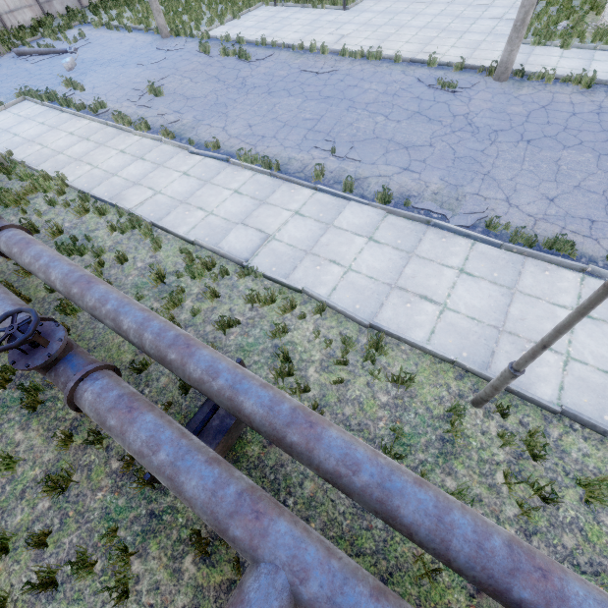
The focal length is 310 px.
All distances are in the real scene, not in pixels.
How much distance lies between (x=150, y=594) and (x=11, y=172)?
1163 cm

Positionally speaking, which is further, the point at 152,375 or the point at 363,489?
the point at 152,375

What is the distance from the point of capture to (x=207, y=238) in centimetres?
754

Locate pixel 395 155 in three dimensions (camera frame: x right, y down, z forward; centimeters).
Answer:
(259, -422, 891)

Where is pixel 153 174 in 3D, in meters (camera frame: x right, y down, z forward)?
(-4.52, -3.90, 9.38)

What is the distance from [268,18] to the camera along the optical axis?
58.9ft

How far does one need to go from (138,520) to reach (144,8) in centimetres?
2973

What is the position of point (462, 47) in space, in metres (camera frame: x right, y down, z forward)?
(6.59, -10.69, 13.06)

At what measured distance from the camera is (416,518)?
3.08m

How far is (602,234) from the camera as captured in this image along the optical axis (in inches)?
261

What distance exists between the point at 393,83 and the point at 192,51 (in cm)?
1083

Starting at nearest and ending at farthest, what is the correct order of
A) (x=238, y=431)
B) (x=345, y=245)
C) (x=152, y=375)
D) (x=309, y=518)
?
(x=309, y=518) < (x=238, y=431) < (x=152, y=375) < (x=345, y=245)

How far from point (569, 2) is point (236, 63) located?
15.5 m

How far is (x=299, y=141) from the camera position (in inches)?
385

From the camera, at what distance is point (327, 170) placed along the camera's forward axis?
345 inches

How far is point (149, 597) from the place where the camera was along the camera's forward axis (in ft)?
12.7

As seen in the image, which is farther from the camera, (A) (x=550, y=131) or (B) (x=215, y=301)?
(A) (x=550, y=131)

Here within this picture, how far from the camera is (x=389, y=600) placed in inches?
111

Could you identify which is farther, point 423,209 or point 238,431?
point 423,209

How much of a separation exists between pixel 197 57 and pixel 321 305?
16059 mm

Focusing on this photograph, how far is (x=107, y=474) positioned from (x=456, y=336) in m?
6.01

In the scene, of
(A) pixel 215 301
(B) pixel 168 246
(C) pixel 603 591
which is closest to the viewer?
(C) pixel 603 591

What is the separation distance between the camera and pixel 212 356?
4297 mm
